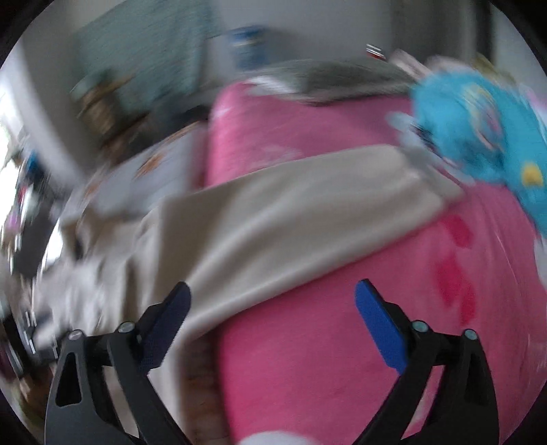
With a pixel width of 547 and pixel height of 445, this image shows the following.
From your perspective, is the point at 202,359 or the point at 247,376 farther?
the point at 202,359

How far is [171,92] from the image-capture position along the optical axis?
1.398m

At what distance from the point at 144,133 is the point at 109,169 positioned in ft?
1.536

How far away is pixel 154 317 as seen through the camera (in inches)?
2.85

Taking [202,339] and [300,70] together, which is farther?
[300,70]

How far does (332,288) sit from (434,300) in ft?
0.351

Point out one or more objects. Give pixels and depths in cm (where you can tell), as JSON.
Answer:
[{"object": "pink blanket", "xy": [342, 342], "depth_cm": 14.7}, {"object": "bright blue cloth", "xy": [479, 130]}]

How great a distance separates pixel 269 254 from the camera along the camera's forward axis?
0.200 metres

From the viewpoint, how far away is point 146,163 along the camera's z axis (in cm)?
45.6

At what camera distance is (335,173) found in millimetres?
242

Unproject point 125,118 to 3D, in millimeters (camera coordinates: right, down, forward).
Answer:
(-1106, -819, 1155)

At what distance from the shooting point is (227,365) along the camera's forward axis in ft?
0.526

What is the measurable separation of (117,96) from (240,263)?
2074mm

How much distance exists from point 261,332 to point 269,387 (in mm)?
50

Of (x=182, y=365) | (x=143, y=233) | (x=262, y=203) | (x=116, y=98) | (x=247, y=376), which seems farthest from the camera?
(x=116, y=98)

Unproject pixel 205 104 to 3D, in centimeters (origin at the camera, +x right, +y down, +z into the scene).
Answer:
(-53.6, -98.7, 144.3)

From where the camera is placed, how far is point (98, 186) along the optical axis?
474 millimetres

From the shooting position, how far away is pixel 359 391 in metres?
0.118
